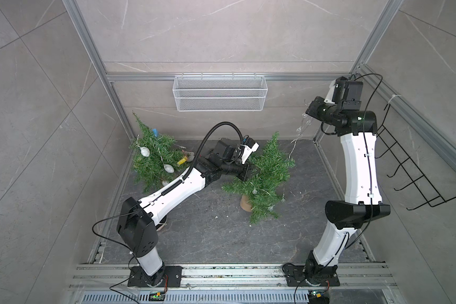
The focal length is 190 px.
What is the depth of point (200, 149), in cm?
57.0
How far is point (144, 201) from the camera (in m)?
0.467
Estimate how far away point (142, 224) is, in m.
0.424
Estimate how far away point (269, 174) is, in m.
0.747
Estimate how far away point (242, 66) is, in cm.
91.1
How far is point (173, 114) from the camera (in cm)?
112.7
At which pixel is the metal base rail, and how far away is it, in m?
(376, 276), 0.768 m
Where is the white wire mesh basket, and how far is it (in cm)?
(195, 97), 89.9 cm
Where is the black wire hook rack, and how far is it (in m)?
(403, 162), 0.696 m
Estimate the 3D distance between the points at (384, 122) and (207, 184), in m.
0.761
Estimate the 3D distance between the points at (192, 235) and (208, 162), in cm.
43.6
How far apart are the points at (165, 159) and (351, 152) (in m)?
0.638
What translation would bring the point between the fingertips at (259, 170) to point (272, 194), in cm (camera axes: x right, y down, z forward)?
3.8, 8.1, -4.1
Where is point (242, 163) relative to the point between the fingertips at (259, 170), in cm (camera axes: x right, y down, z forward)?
-7.5, -3.1, -6.5
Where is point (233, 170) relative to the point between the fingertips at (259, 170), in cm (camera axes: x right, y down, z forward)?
-11.0, -0.8, -8.6
